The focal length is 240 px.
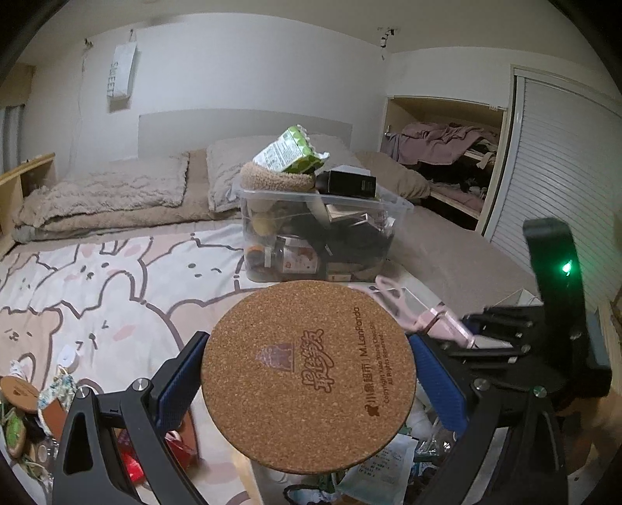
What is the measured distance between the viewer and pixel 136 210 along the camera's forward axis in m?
0.641

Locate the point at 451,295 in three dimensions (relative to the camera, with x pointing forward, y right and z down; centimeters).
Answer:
(52.0, 36.0, 7.3)

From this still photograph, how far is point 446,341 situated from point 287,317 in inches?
4.90

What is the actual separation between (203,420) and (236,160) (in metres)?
0.864

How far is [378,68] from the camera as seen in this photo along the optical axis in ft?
3.432

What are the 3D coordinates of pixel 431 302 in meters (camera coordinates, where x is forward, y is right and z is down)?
(0.489, 0.279, 0.082)

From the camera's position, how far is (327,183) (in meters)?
0.432

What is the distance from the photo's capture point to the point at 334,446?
6.8cm

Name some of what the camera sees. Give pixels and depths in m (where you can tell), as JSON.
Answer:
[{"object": "black box", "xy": [350, 183], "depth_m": 0.437}, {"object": "green packet", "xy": [292, 151], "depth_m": 0.422}, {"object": "bed", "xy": [97, 272]}, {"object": "clear bin", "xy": [318, 233]}, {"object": "round cork mat", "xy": [308, 375], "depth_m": 0.090}]

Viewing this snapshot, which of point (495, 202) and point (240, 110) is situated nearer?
point (495, 202)

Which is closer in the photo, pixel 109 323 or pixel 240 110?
pixel 109 323

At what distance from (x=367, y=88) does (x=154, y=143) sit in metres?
1.218

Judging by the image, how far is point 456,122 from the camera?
3.348 feet

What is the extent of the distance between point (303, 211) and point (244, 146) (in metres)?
0.646

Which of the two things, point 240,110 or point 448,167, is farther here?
point 448,167

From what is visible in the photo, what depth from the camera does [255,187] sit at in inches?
16.19

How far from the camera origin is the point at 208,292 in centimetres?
45.5

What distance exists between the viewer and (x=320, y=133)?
46.28 inches
